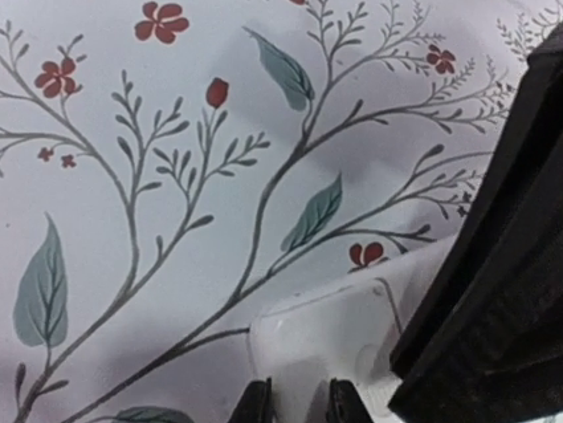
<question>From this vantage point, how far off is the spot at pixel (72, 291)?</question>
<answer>10.2 cm.</answer>
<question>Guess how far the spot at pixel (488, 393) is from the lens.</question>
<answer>7.5 cm.</answer>
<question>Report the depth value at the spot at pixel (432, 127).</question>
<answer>15.0 cm.</answer>
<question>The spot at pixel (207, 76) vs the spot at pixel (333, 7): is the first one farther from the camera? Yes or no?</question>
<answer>No.</answer>
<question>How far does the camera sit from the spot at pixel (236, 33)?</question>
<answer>13.3 cm.</answer>
